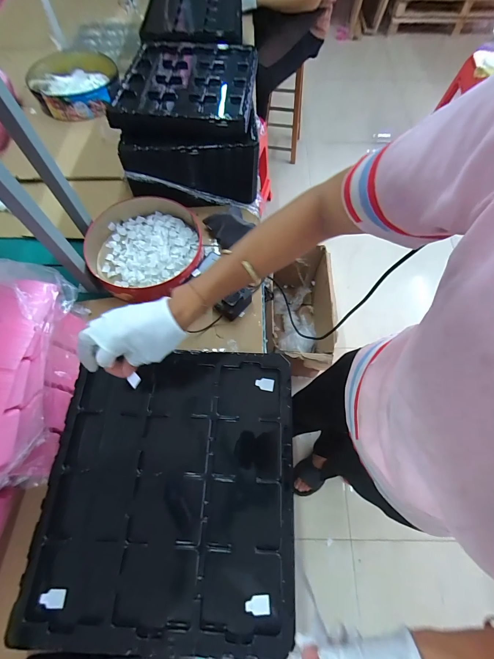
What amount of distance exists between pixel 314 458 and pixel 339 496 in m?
0.205

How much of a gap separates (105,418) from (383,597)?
3.924ft

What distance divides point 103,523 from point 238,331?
1.427 feet

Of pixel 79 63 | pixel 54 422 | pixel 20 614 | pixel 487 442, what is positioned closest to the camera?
pixel 487 442

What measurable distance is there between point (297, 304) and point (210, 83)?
94.8 centimetres

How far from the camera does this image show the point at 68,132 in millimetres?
1087

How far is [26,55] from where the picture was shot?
3.942 feet

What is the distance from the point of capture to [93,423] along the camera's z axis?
0.449 meters

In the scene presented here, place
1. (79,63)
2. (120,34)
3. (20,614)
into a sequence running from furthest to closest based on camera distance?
(120,34) > (79,63) > (20,614)

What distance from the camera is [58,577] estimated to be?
37.1 centimetres

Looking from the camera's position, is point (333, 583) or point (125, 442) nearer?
point (125, 442)

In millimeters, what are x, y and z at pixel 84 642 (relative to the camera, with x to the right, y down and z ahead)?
(-187, 359, 340)

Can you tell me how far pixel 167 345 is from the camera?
387 millimetres

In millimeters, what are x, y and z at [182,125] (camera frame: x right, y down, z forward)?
(-149, -470, 685)

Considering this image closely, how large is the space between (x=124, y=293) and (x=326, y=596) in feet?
3.912

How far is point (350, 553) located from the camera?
43.55 inches

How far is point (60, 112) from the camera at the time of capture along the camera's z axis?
96.0 cm

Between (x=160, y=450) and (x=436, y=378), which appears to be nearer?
(x=436, y=378)

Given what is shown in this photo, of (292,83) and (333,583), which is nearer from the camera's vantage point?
(333,583)

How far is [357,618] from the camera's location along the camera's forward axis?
3.214 ft

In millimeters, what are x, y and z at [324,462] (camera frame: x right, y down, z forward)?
(296, 508, 1131)

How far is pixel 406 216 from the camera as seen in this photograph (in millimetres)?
258

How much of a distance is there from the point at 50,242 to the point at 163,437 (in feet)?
1.427
